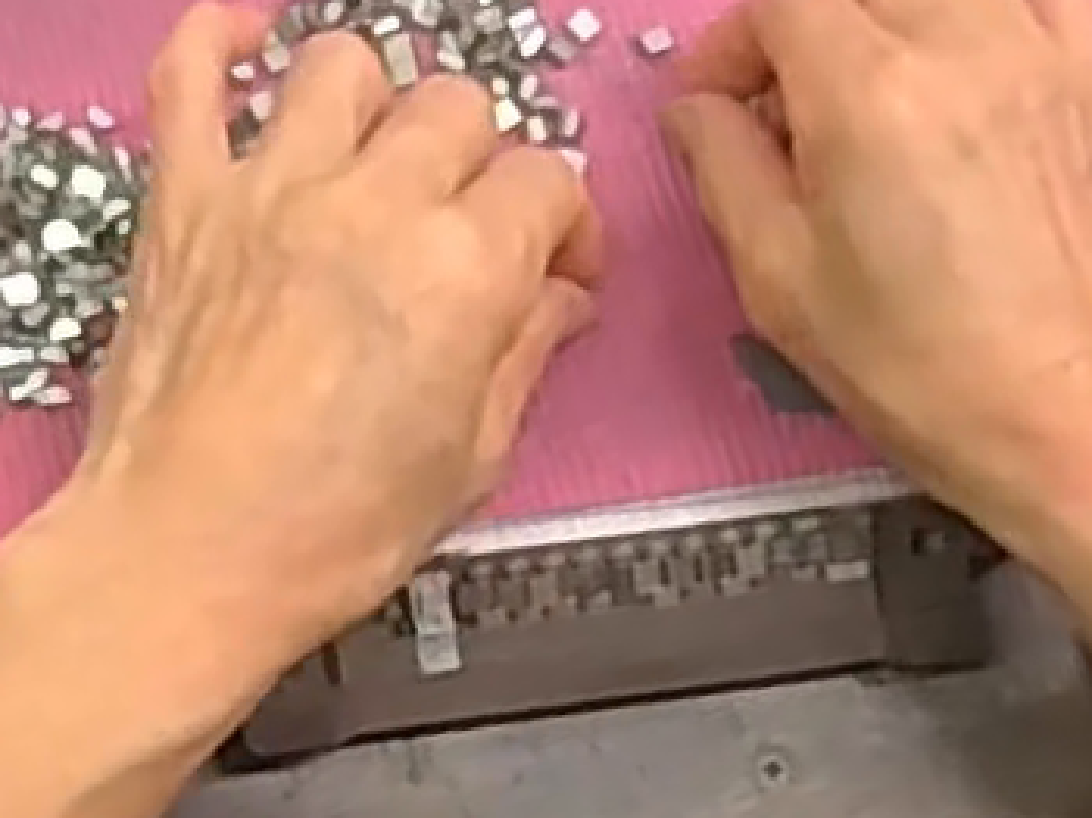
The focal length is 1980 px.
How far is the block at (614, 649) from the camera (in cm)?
40.7
